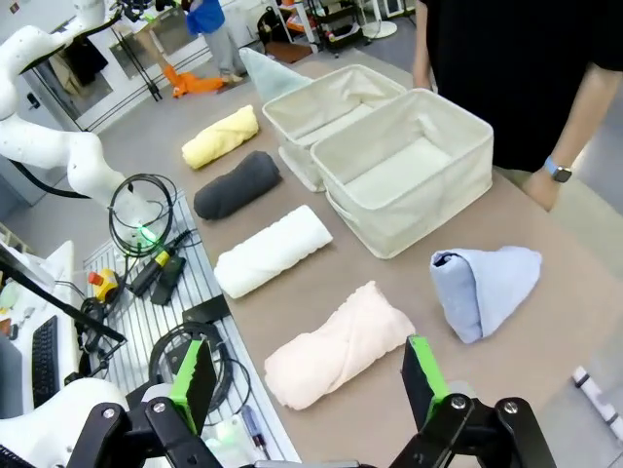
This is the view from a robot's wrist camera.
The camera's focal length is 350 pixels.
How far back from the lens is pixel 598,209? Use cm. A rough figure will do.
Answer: 141 centimetres
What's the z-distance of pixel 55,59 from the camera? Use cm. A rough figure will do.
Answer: 289 centimetres
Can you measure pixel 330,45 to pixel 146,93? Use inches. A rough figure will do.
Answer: 96 inches
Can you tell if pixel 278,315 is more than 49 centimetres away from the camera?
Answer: yes
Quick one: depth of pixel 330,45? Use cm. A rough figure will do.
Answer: 290 centimetres
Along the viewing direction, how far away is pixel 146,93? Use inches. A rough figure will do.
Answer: 151 inches
